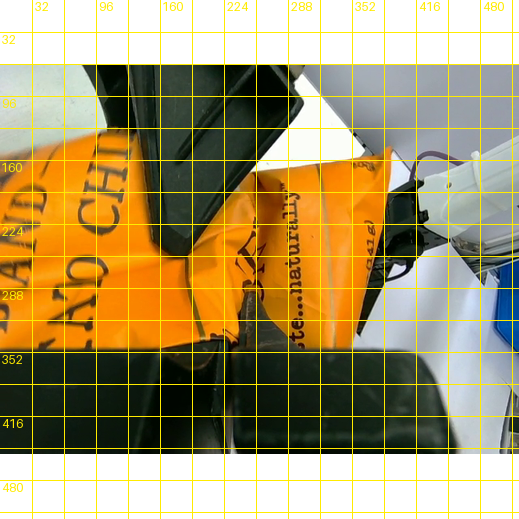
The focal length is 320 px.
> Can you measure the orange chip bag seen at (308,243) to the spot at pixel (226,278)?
about 50 mm
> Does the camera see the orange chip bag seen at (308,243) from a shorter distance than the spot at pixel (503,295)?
yes
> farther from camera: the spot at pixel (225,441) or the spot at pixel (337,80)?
the spot at pixel (337,80)
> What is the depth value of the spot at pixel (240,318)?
about 107 mm
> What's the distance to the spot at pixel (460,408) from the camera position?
about 534 mm
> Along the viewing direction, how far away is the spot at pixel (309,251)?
about 150 mm
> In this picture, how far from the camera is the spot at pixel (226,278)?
about 119 mm
